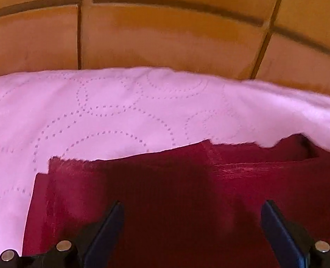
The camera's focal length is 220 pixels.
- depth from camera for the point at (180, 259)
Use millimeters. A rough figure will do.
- Approx. 145 mm
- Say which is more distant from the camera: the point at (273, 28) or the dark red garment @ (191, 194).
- The point at (273, 28)
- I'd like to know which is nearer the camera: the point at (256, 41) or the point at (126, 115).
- The point at (126, 115)
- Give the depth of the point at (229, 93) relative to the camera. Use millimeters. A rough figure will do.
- Approx. 358 mm
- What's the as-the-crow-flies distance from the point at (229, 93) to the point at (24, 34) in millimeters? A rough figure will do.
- Approx. 408 mm
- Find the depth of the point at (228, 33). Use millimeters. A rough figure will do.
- Approx. 382 mm
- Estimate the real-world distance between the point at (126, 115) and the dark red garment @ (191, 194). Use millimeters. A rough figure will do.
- Approx. 139 mm
